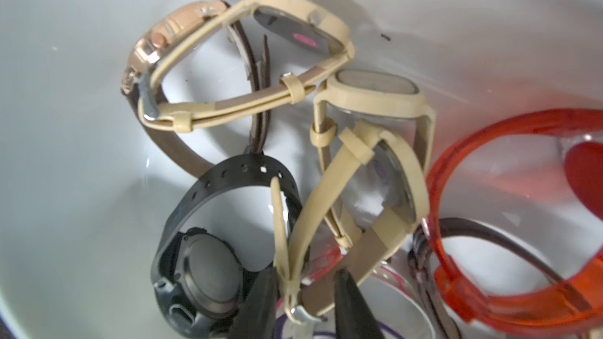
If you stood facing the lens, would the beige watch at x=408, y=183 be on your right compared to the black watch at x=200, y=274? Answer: No
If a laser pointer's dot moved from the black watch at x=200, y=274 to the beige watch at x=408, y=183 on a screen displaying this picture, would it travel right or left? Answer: Right
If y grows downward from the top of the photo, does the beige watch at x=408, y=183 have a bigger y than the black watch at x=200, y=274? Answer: No
